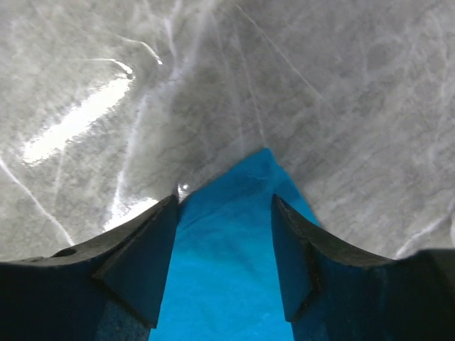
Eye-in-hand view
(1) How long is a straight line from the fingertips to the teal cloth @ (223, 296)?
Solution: approximately 3.0 inches
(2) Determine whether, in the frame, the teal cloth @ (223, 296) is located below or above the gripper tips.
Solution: below
